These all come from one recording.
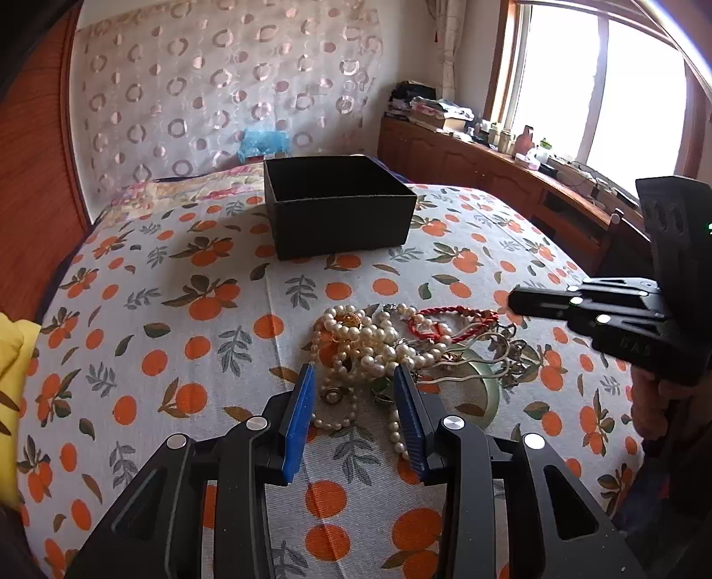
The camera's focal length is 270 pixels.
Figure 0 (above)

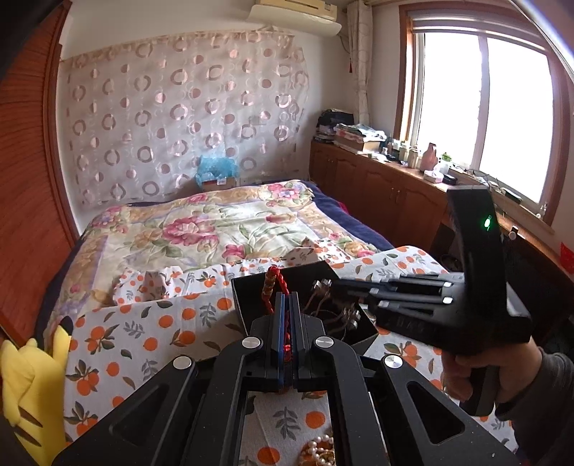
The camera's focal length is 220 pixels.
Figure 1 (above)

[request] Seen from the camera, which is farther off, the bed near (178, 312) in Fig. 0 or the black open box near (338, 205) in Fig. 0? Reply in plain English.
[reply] When the bed near (178, 312) in Fig. 0 and the black open box near (338, 205) in Fig. 0 are compared by camera distance, the farther is the black open box.
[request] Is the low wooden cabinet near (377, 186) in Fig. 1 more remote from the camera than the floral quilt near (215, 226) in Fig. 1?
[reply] Yes.
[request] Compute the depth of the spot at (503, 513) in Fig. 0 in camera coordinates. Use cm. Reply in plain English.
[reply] Looking through the camera, the spot at (503, 513) in Fig. 0 is about 10.4 cm away.
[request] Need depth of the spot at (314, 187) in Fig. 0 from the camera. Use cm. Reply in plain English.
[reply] From the lens, the spot at (314, 187) in Fig. 0 is about 31.5 cm away.
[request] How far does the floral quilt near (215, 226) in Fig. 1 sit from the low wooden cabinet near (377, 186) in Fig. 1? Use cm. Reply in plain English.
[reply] The distance from the low wooden cabinet near (377, 186) in Fig. 1 to the floral quilt near (215, 226) in Fig. 1 is 119.1 cm.
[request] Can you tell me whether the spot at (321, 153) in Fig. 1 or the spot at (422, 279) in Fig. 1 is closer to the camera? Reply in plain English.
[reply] Checking the spot at (321, 153) in Fig. 1 against the spot at (422, 279) in Fig. 1, the one with less depth is the spot at (422, 279) in Fig. 1.
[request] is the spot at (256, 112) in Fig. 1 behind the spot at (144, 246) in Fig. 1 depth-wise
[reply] Yes.
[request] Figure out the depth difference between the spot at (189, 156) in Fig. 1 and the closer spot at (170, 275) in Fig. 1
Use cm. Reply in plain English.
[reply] The extra depth of the spot at (189, 156) in Fig. 1 over the spot at (170, 275) in Fig. 1 is 108.6 cm.
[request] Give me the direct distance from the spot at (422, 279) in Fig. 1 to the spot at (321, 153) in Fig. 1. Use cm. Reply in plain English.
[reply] The Euclidean distance from the spot at (422, 279) in Fig. 1 to the spot at (321, 153) in Fig. 1 measures 208.6 cm.
